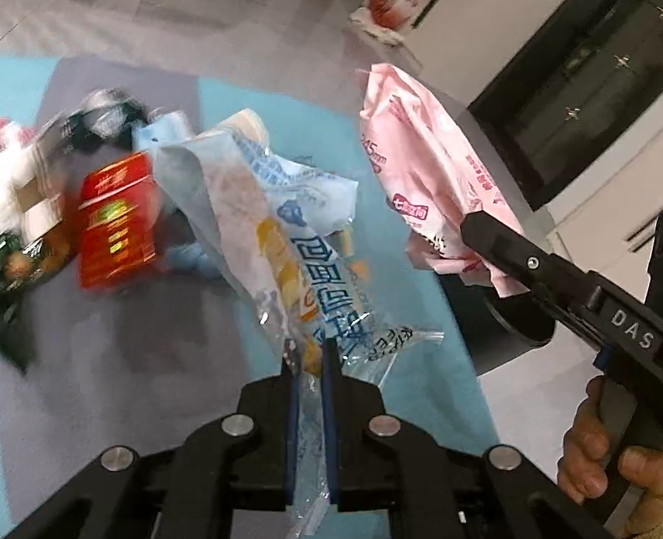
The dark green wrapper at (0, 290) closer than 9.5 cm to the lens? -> No
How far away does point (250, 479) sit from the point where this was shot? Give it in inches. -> 2.7 in from the camera.
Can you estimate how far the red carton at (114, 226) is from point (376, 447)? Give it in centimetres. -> It comes to 21.0 cm.
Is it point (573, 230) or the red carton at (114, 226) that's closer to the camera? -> That would be the red carton at (114, 226).
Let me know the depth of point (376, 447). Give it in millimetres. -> It's 80 mm away.
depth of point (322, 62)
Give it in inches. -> Approximately 60.0 in.
